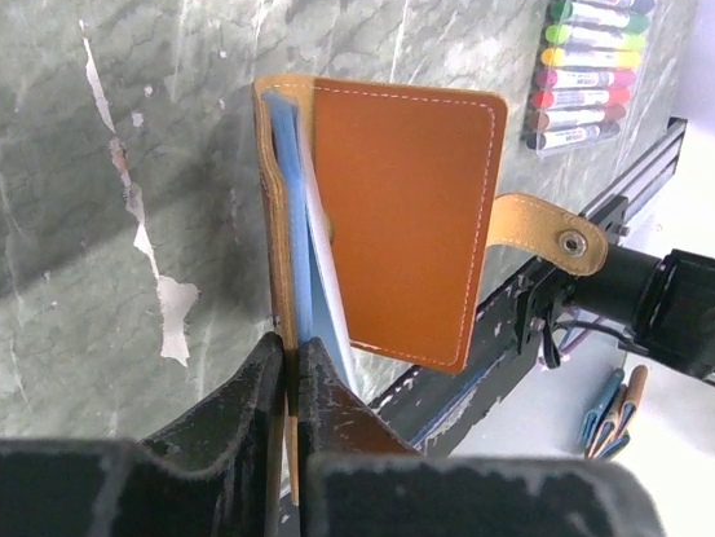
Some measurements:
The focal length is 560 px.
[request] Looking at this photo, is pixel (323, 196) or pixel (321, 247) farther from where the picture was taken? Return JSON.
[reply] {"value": "pixel (323, 196)"}
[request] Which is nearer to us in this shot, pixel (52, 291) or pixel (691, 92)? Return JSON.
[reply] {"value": "pixel (52, 291)"}
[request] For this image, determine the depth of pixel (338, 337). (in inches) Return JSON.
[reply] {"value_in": 5.8}
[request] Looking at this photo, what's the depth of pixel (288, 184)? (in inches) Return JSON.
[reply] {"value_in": 5.1}
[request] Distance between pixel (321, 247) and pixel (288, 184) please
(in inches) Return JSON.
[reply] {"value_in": 0.7}
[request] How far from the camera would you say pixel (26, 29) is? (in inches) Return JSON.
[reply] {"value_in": 5.2}
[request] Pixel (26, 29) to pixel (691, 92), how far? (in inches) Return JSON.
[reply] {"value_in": 27.6}
